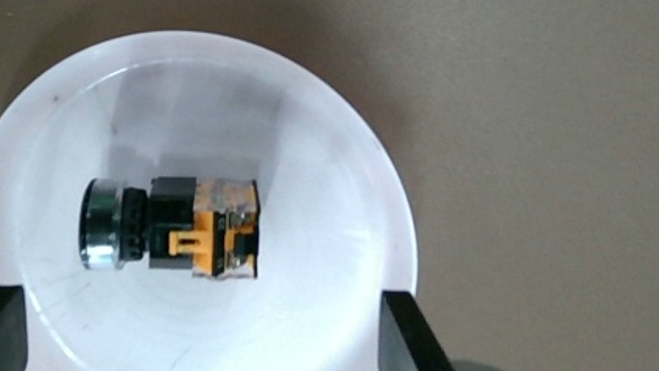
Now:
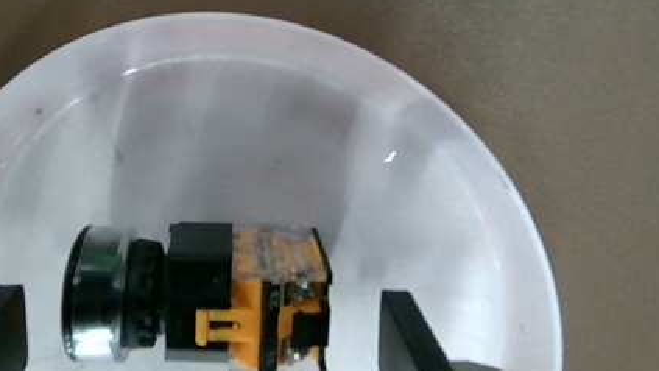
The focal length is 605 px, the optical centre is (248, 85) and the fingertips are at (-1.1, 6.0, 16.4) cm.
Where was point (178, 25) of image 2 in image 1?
[155, 39]
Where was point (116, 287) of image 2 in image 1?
[115, 219]
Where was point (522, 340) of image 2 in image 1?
[396, 256]
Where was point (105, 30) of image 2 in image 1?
[102, 43]
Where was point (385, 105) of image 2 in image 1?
[303, 95]
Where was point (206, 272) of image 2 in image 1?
[176, 207]
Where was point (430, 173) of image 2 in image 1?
[333, 142]
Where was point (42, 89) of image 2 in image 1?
[58, 84]
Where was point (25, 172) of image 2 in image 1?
[47, 141]
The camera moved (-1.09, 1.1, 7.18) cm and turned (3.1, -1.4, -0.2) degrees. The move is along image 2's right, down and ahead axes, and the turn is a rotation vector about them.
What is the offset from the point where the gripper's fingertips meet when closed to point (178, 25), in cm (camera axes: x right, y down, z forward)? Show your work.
In image 1: (155, 39)
Lens distortion: small
With the camera's turn undone = (155, 39) rotated by (-3.1, 1.4, 0.2) degrees = (170, 72)
Parallax in y = 72 - 25 = 47 px
Pixels from centre = 72 - 85 = -13 px
Depth = (focal length * move down - pixels from centre * move ahead) / parallax = (605 * 1.1 - (-13) * 7.18) / 47 = (665.5 - (-93.34)) / 47 = 758.84 / 47 = 16.1 cm
Right of the camera = (x - centre x) * depth / focal length = (178 - 248) * 16.1 / 605 = -1.9 cm
Down from the camera = (y - centre y) * depth / focal length = (25 - 85) * 16.1 / 605 = -1.6 cm
Offset = (right, down, depth) - fingertips = (-1.9, -1.6, 16.1) - (-1.1, 6.0, 16.4) = (-0.8, -7.6, -0.3) cm
Between the fingers? no
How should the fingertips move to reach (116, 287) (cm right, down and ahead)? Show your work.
In image 1: (115, 219)
Lens distortion: small
With the camera's turn undone = (115, 219) rotated by (-3.1, 1.4, 0.2) degrees = (128, 253)
Parallax in y = 253 - 287 = -34 px
Pixels from centre = 253 - 85 = 168 px
Depth = (focal length * move down - pixels from centre * move ahead) / parallax = (605 * 1.1 - 168 * 7.18) / (-34) = (665.5 - 1206.24) / (-34) = -540.74 / (-34) = 15.9 cm
Right of the camera = (x - centre x) * depth / focal length = (116 - 248) * 15.9 / 605 = -3.5 cm
Down from the camera = (y - centre y) * depth / focal length = (287 - 85) * 15.9 / 605 = 5.3 cm
Offset = (right, down, depth) - fingertips = (-3.5, 5.3, 15.9) - (-1.1, 6.0, 16.4) = (-2.4, -0.7, -0.5) cm
Between the fingers? maybe
